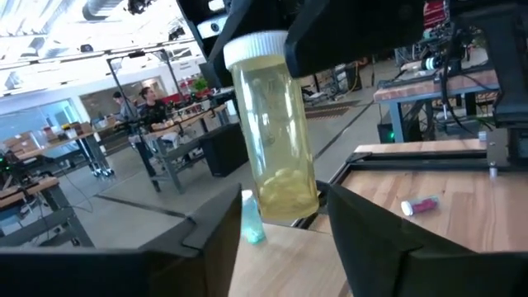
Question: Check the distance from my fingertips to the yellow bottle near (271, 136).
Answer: The distance from the fingertips to the yellow bottle near (271, 136) is 0.031 meters.

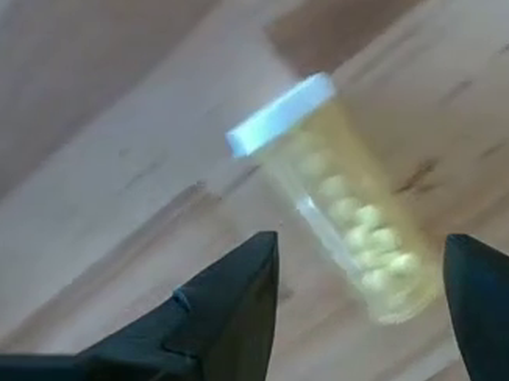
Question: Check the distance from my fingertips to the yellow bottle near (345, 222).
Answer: The distance from the fingertips to the yellow bottle near (345, 222) is 0.037 meters.

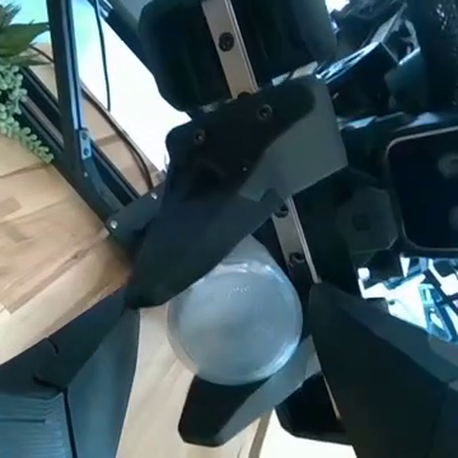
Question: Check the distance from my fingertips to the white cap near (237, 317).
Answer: The distance from the fingertips to the white cap near (237, 317) is 0.005 meters.

